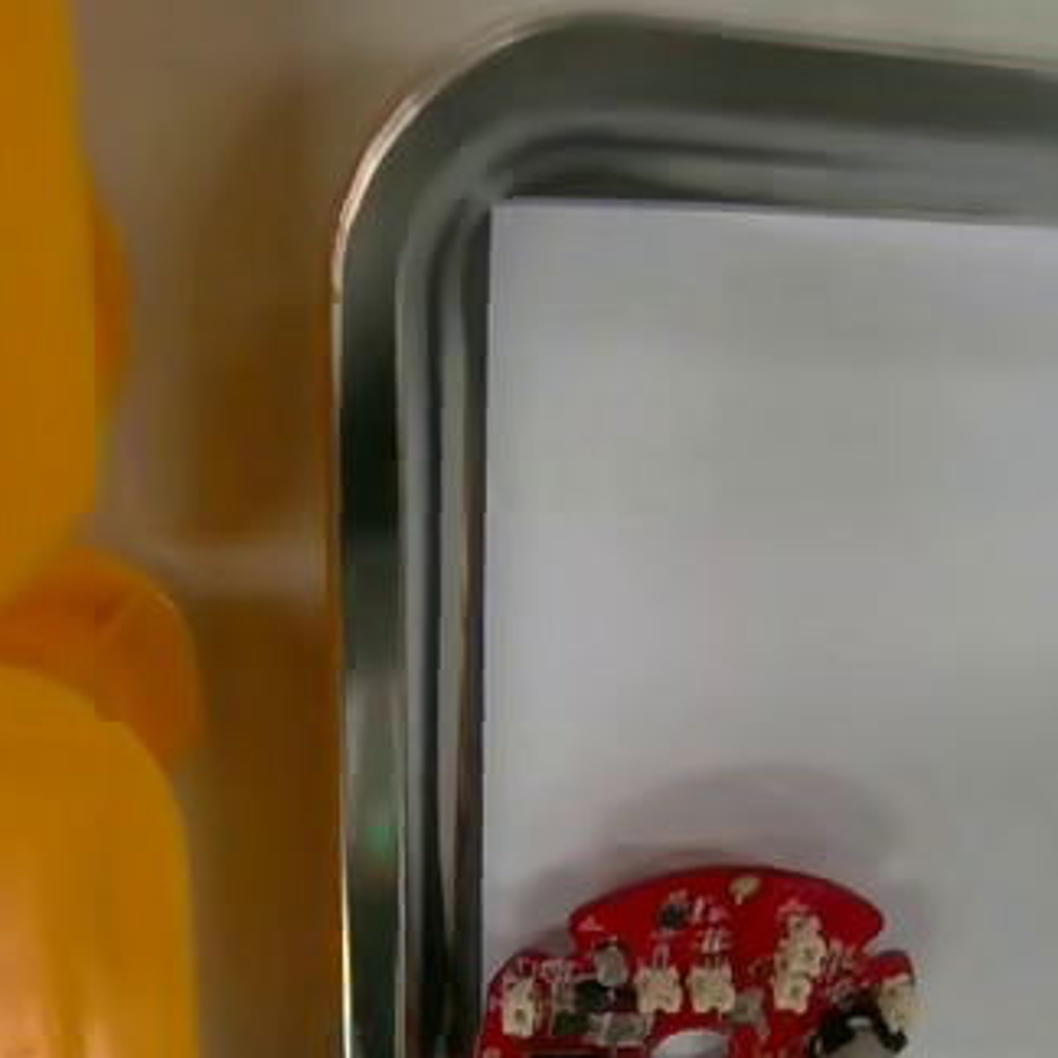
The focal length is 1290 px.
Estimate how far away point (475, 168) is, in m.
0.176
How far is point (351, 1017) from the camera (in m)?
0.229
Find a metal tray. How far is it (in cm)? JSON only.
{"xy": [409, 282], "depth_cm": 18.0}
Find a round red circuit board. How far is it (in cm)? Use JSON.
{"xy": [654, 1023], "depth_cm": 26.5}
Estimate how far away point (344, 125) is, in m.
0.195
